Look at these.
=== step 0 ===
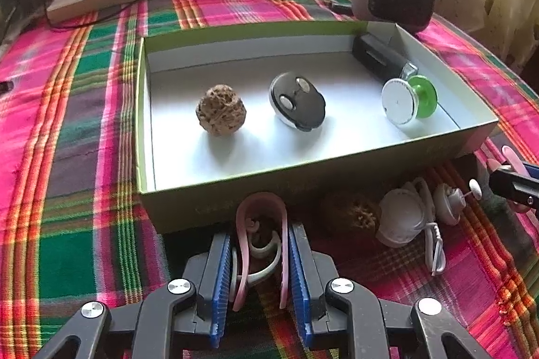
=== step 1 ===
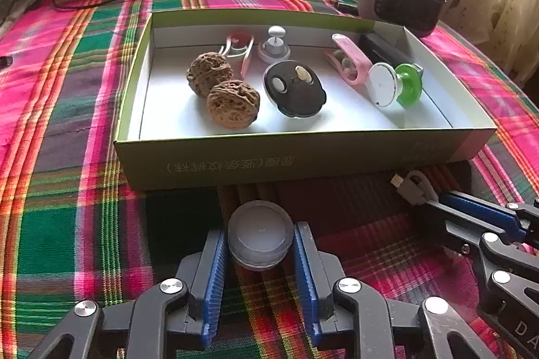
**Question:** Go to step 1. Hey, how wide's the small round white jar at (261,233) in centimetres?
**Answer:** approximately 2.7 centimetres

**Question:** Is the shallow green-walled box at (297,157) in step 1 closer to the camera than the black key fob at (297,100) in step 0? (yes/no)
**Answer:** yes

